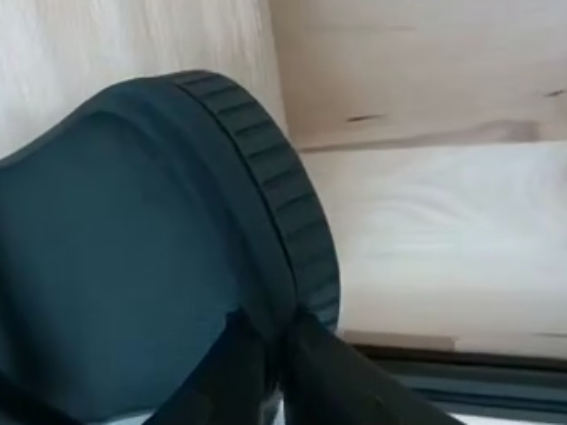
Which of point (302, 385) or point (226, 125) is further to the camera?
point (226, 125)

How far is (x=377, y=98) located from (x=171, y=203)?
4.44 inches

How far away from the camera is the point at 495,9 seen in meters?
0.191

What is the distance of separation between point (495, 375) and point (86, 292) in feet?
0.562

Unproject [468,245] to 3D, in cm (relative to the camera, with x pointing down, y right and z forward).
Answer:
(1.3, 7.3, 22.6)

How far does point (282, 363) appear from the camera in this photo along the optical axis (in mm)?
91

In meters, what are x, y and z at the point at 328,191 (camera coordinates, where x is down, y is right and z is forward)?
(-0.008, 0.018, 0.231)

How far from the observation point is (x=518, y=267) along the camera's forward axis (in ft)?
0.736

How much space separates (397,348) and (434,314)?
25mm

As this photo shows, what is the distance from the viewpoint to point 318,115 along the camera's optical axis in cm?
21.9

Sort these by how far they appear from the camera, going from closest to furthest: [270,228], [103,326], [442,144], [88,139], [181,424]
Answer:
[181,424] < [270,228] < [88,139] < [103,326] < [442,144]

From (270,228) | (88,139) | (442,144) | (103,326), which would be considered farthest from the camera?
(442,144)

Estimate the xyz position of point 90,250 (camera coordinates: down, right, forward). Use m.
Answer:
(0.011, -0.054, 0.148)

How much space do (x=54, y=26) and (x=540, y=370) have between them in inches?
9.10

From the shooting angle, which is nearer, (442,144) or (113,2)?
(113,2)

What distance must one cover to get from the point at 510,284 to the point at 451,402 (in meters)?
0.057

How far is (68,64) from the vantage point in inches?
7.42

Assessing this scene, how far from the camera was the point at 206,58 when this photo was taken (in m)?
0.175

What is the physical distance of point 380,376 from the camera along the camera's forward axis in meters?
0.077

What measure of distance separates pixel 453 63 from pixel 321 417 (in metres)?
0.159

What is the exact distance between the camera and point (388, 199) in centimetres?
22.6

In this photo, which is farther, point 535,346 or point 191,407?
point 535,346

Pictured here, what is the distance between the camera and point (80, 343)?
0.162m
